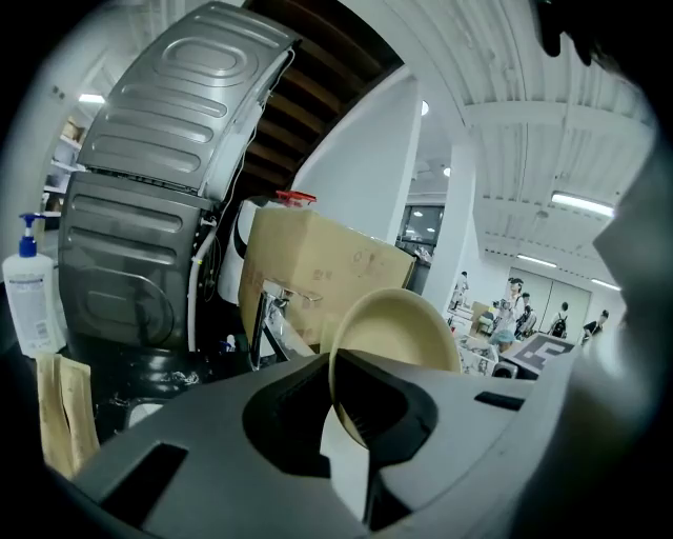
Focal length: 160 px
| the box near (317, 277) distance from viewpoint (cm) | 36.5 |
